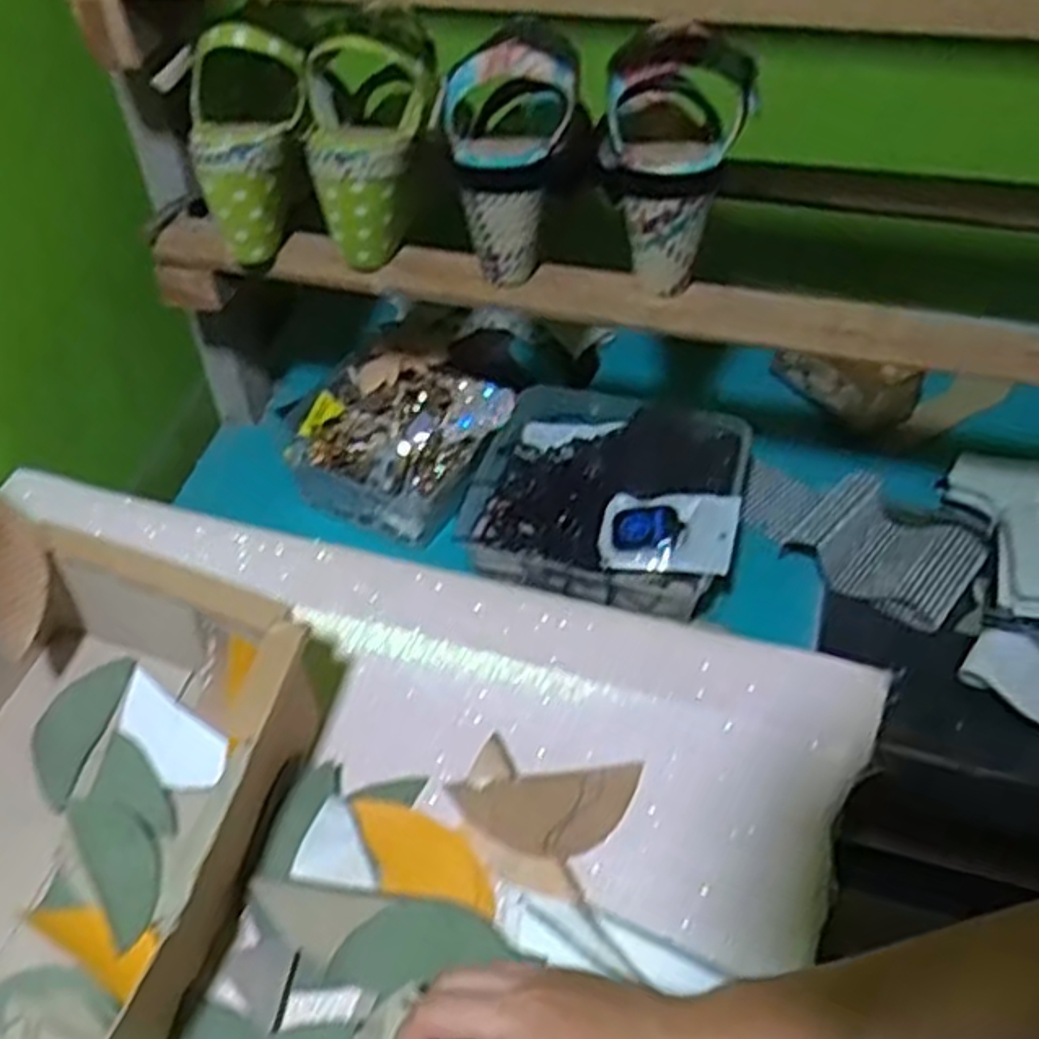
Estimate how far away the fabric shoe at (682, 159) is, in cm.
59.8
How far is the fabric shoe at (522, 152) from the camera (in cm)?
62.1
